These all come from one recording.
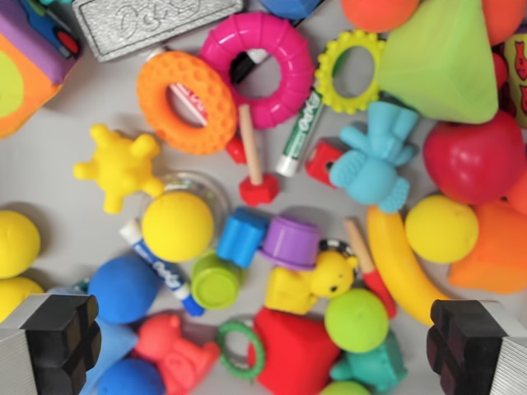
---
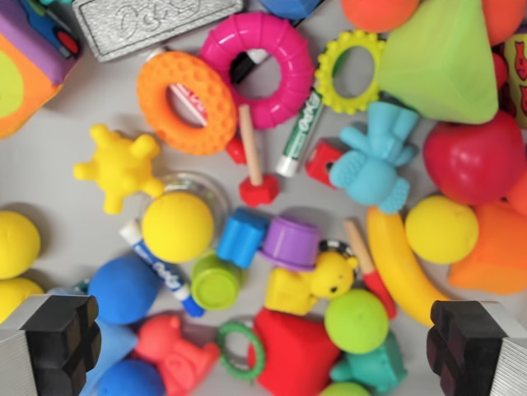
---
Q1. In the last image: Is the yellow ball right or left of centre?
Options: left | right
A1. right

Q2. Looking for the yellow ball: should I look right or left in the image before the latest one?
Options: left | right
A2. right

